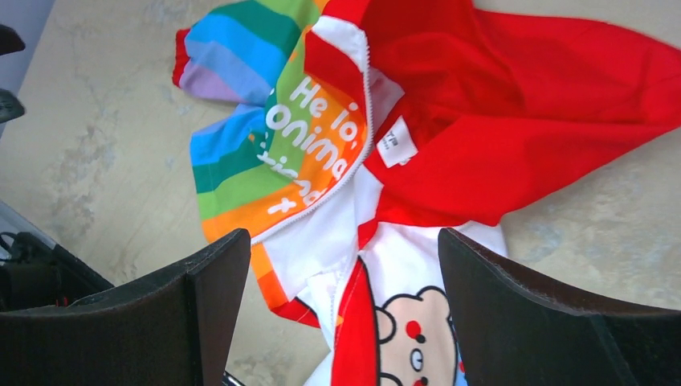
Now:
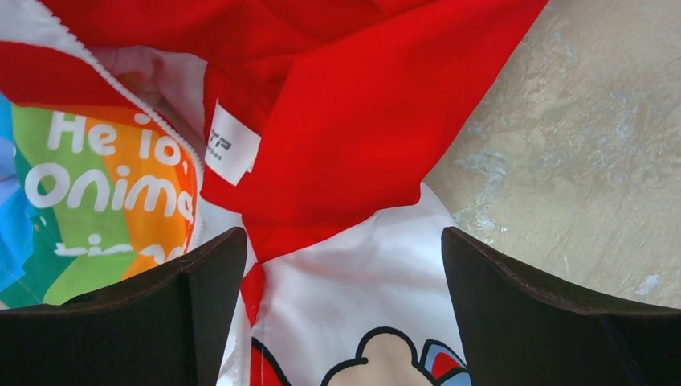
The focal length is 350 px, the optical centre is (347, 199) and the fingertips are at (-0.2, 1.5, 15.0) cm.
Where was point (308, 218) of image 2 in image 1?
[421, 207]
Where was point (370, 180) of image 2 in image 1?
[472, 200]
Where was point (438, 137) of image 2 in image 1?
[524, 195]
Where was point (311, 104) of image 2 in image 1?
[459, 143]
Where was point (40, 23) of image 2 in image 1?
[355, 44]
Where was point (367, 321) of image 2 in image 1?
[430, 280]
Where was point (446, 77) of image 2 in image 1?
[544, 164]
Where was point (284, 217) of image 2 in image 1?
[409, 200]
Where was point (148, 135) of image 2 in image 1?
[342, 116]
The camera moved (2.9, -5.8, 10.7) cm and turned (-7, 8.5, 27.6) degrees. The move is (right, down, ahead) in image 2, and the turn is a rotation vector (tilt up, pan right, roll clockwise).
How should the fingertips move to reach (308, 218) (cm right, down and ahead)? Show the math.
Same point in image 1: (421, 207)
Lens distortion: small
With the camera's turn undone = (421, 207) rotated by (7, -8.5, -27.6) degrees = (356, 143)
Shift in y = 143 - 218 = -75 px
Pixels from centre = 143 - 199 = -56 px
Depth = (focal length * move down - pixels from centre * move ahead) / shift = (350 * (-5.8) - (-56) * 10.7) / (-75) = (-2030 - (-599.2)) / (-75) = -1430.8 / (-75) = 19.1 cm
Right of the camera = (x - centre x) * depth / focal length = (308 - 347) * 19.1 / 350 = -2.1 cm
Down from the camera = (y - centre y) * depth / focal length = (218 - 199) * 19.1 / 350 = 1.0 cm
Offset = (right, down, depth) - fingertips = (-2.1, 1.0, 19.1) - (-0.2, 1.5, 15.0) = (-1.9, -0.5, 4.1) cm
Would the fingertips close on that exact spot? no
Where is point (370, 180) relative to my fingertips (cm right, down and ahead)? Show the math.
Same point in image 1: (472, 200)
Lens distortion: small
With the camera's turn undone = (472, 200) rotated by (7, -8.5, -27.6) degrees = (396, 115)
Shift in y = 115 - 180 = -65 px
Pixels from centre = 115 - 199 = -84 px
Depth = (focal length * move down - pixels from centre * move ahead) / shift = (350 * (-5.8) - (-84) * 10.7) / (-65) = (-2030 - (-898.8)) / (-65) = -1131.2 / (-65) = 17.4 cm
Right of the camera = (x - centre x) * depth / focal length = (370 - 347) * 17.4 / 350 = 1.1 cm
Down from the camera = (y - centre y) * depth / focal length = (180 - 199) * 17.4 / 350 = -0.9 cm
Offset = (right, down, depth) - fingertips = (1.1, -0.9, 17.4) - (-0.2, 1.5, 15.0) = (1.3, -2.4, 2.4) cm
Would the fingertips close on that exact spot? no
